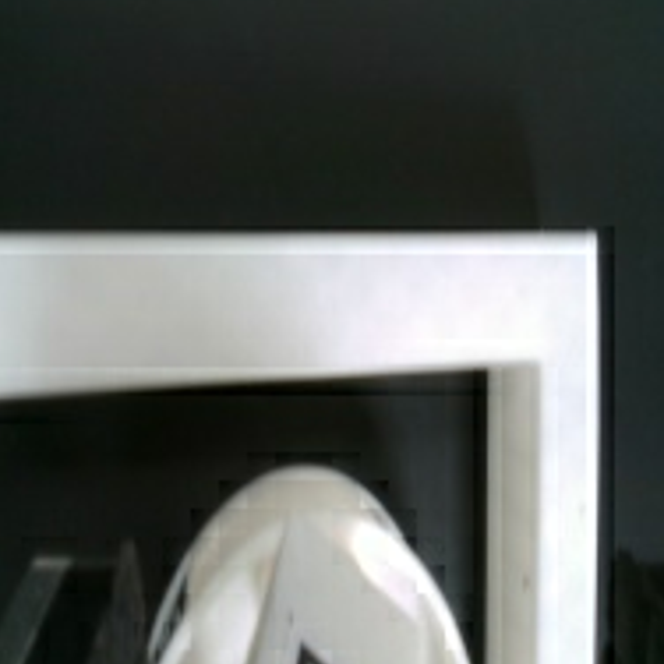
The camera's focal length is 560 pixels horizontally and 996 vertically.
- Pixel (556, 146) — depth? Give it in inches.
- 7.5 inches
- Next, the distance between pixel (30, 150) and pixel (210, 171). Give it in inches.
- 1.9 inches
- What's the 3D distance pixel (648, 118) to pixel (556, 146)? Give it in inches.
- 1.5 inches
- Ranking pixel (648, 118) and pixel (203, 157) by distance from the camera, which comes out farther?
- Pixel (648, 118)
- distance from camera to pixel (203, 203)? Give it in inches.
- 6.5 inches
